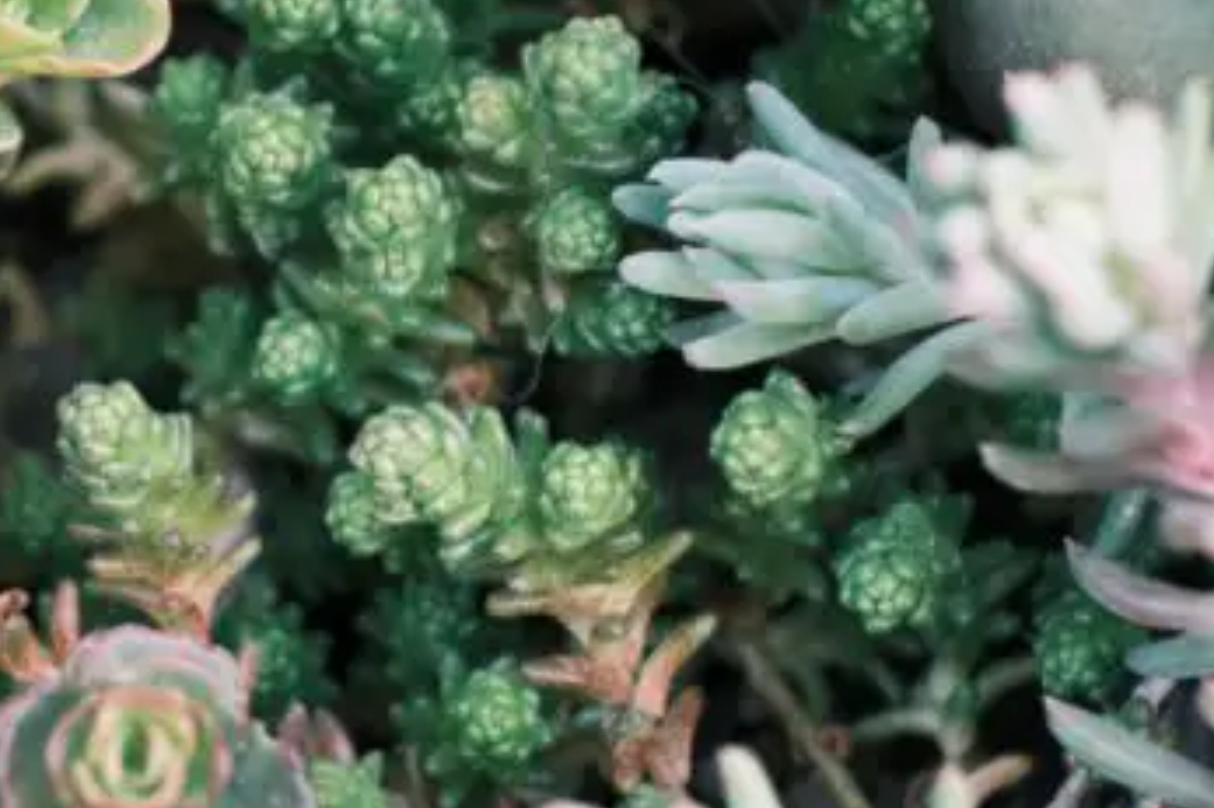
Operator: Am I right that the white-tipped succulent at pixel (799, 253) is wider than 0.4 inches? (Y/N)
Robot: Y.
